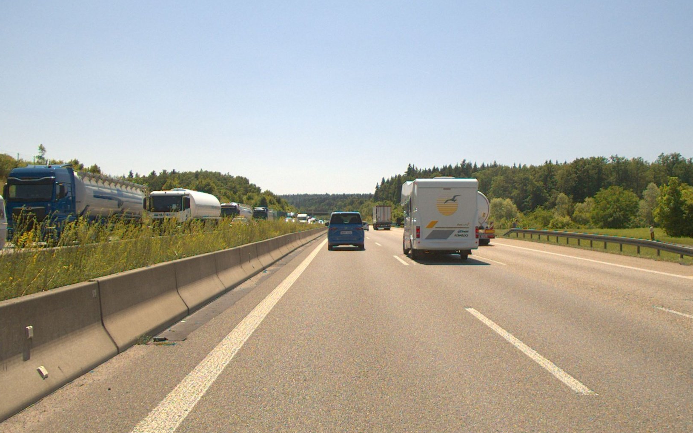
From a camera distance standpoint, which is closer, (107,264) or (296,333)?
(107,264)

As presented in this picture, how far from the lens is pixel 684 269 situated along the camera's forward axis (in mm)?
21226

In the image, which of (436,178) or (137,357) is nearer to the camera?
(137,357)

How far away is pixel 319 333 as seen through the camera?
30.2ft

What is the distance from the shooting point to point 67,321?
6.76 m

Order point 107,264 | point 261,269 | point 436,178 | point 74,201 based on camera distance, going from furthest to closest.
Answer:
point 74,201
point 436,178
point 261,269
point 107,264

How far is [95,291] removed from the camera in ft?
24.8

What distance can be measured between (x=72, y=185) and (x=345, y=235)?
14.4 m

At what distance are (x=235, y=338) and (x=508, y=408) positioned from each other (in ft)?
14.0

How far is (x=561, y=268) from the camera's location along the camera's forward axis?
21.2m

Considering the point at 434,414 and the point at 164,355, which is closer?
the point at 434,414

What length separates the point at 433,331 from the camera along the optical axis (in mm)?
9318

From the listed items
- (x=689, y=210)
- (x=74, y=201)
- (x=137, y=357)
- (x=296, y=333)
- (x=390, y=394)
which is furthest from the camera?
(x=689, y=210)

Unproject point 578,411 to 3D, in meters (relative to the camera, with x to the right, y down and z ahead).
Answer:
(1.89, 1.51, 5.55)

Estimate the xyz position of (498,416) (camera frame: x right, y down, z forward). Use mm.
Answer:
(1183, 1487, 5332)

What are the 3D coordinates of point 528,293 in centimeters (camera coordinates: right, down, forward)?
(375, 152, 1413)

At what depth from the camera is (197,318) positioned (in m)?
10.9

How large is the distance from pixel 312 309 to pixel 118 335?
4.32 meters

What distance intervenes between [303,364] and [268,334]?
203 cm

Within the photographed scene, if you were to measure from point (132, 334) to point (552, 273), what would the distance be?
13.6 meters

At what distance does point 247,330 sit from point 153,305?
1363 millimetres

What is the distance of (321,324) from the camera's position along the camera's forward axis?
9.97m

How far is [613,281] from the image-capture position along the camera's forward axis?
54.6ft
